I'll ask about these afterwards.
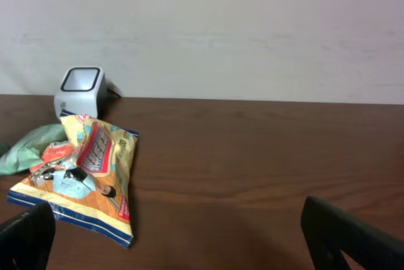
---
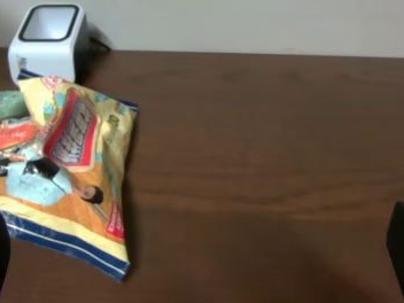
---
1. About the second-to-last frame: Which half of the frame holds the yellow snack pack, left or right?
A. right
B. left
B
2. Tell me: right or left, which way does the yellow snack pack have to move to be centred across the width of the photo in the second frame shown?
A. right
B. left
A
